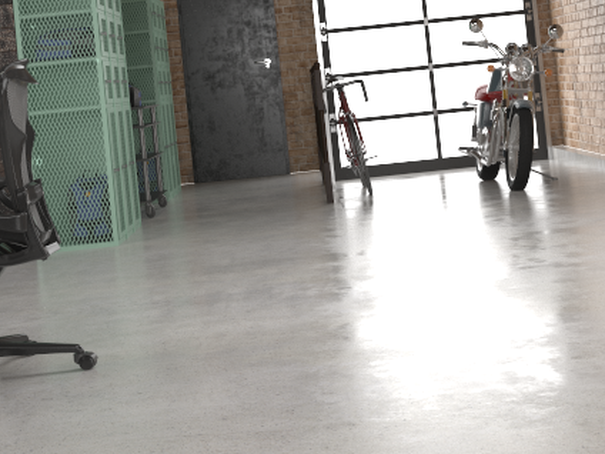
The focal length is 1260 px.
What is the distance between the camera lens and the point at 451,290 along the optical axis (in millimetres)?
5270

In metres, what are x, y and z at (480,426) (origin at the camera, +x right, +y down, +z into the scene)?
(0.45, 0.50, 3.29)

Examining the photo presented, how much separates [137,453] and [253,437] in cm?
30

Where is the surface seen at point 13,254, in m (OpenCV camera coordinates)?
(-0.95, 0.09, 4.23)

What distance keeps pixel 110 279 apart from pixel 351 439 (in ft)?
11.7

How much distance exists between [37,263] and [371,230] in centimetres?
200

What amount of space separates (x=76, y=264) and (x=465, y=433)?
452 centimetres

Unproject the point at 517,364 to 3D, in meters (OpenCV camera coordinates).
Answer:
(0.65, 0.41, 3.89)

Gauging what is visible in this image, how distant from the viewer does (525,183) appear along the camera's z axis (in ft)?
30.1

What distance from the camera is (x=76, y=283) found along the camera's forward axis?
6651 mm

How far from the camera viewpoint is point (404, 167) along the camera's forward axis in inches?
518

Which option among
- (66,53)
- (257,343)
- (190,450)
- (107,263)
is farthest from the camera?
(66,53)

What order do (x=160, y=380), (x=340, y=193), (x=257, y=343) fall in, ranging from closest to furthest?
(x=160, y=380)
(x=257, y=343)
(x=340, y=193)

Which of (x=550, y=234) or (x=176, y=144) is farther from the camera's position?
(x=176, y=144)

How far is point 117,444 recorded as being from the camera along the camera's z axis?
349cm

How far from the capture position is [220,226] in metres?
8.70

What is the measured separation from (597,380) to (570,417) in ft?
1.20

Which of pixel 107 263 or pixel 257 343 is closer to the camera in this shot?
pixel 257 343

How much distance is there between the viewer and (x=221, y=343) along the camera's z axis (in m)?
4.69

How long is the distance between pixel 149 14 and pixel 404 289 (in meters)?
6.26

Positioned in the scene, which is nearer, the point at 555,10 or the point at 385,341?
the point at 385,341

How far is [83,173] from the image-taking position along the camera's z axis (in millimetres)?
8477

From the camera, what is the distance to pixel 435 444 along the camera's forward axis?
3173 mm
